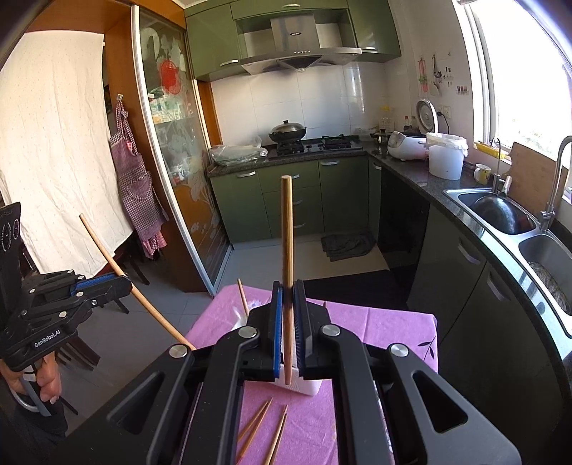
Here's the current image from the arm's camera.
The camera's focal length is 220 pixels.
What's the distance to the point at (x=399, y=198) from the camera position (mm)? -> Close to 1119 mm.
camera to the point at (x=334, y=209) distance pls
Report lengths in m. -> Depth: 1.816 m.
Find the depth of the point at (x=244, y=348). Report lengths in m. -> 0.073 m.
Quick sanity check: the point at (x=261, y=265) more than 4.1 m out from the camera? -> no
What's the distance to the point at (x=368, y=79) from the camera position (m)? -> Its depth is about 1.631 m.
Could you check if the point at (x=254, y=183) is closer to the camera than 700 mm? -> no
